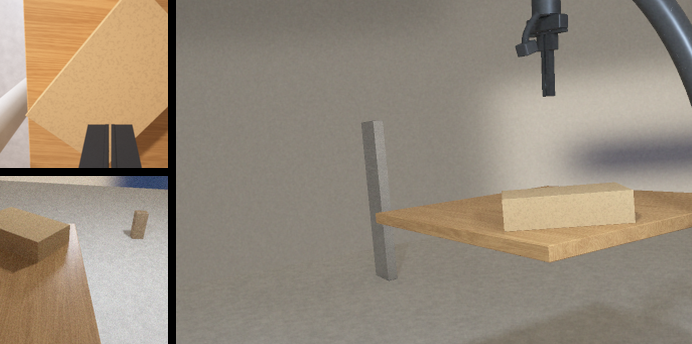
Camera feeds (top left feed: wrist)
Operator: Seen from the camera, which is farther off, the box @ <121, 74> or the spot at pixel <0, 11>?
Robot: The spot at pixel <0, 11>
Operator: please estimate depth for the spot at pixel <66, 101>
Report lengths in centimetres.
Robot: 30.1 cm
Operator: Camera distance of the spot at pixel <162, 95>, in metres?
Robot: 0.290 m
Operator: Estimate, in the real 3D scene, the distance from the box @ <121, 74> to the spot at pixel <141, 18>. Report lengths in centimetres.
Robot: 8.4 cm
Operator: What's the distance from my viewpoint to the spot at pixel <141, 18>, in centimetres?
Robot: 25.7 cm
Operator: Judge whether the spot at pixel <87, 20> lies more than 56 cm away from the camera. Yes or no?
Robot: No
